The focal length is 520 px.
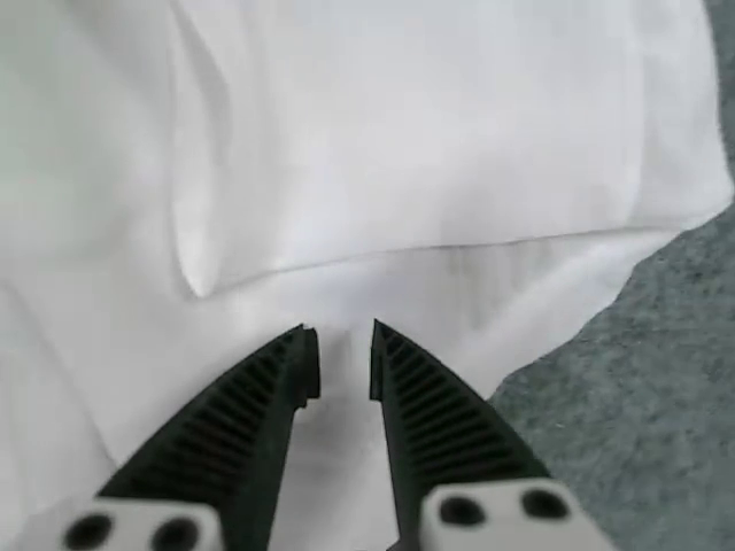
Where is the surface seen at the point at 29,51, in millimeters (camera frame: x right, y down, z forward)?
(-66, -43, 104)

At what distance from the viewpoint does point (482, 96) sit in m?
0.125

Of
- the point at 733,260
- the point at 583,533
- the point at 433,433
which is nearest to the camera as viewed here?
the point at 583,533

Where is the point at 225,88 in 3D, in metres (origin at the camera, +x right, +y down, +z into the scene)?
(-0.029, -0.039, 0.114)

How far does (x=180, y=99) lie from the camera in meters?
0.114

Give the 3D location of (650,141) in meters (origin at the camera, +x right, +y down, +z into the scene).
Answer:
(0.076, -0.033, 0.137)

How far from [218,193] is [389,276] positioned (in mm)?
47

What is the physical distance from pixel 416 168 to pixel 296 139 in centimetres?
3.0

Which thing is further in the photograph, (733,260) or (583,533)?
(733,260)

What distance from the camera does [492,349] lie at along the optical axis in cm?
14.7

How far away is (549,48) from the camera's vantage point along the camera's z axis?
0.408 ft

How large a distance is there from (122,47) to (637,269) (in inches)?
5.80

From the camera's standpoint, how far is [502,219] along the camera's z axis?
136 mm

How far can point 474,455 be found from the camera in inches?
3.46

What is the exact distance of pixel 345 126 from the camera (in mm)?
122

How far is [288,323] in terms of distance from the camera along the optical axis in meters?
0.134

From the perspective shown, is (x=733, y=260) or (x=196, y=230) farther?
(x=733, y=260)

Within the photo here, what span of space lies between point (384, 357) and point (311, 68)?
0.220 ft

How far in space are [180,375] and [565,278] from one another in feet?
0.348

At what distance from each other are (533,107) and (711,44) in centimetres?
4.7

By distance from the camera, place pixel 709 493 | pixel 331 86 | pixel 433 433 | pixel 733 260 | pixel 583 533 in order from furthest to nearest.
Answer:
pixel 709 493
pixel 733 260
pixel 331 86
pixel 433 433
pixel 583 533

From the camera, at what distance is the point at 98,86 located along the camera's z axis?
0.358 ft

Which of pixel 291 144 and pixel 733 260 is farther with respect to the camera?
pixel 733 260
